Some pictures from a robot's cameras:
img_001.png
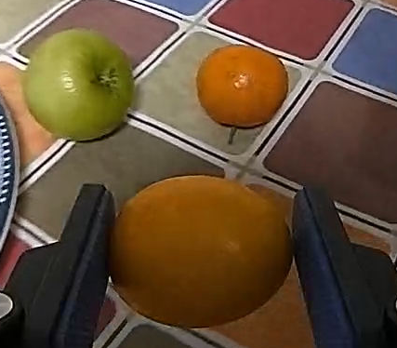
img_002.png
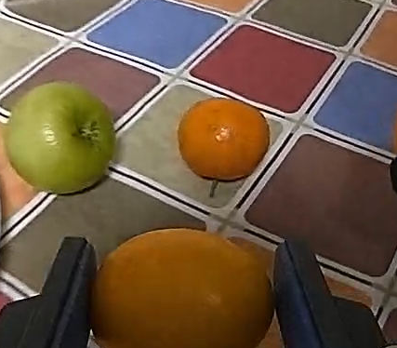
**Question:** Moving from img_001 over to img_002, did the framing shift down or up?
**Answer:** up

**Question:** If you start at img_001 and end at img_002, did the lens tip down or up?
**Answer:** up

